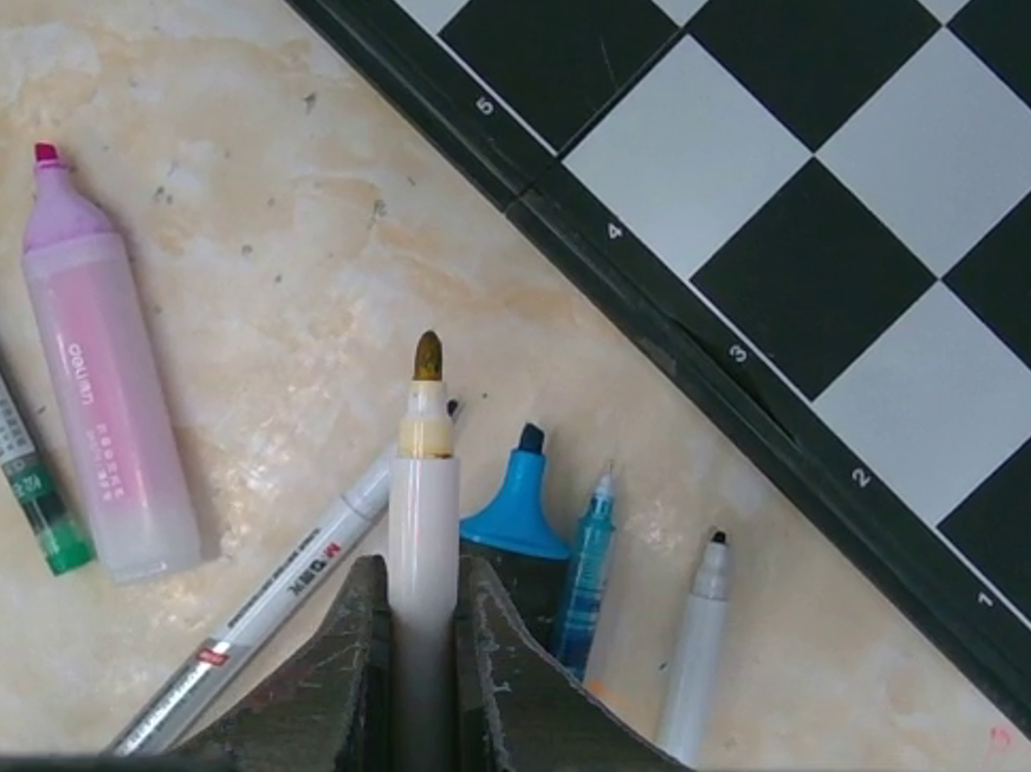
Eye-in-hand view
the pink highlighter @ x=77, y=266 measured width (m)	0.023
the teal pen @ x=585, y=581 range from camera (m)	0.204
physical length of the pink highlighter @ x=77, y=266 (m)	0.102
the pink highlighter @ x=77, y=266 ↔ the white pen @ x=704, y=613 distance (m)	0.160
